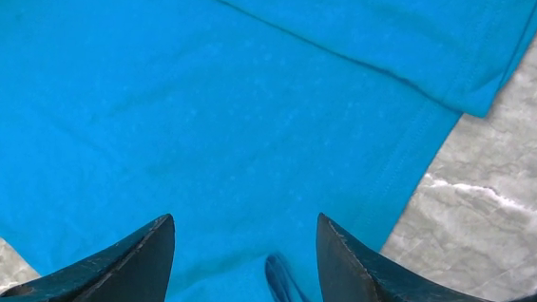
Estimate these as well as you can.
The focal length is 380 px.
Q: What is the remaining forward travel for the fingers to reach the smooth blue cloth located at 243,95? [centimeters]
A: approx. 11.9 cm
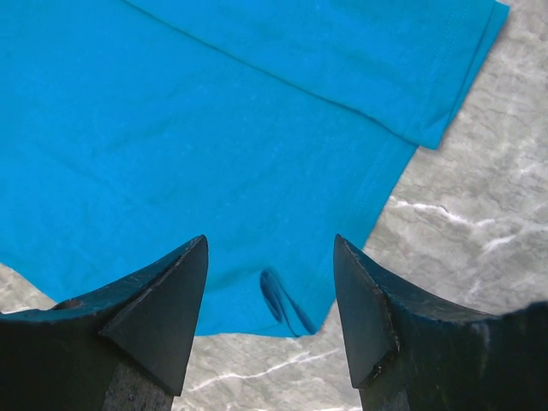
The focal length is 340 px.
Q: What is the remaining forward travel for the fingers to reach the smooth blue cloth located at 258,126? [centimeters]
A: approx. 12.0 cm
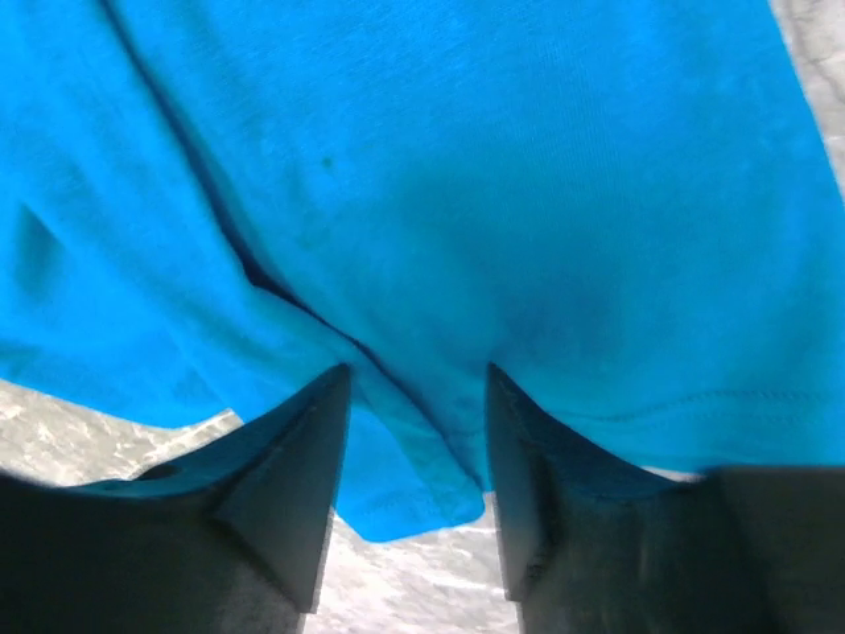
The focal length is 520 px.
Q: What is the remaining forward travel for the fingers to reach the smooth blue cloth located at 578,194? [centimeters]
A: approx. 0.8 cm
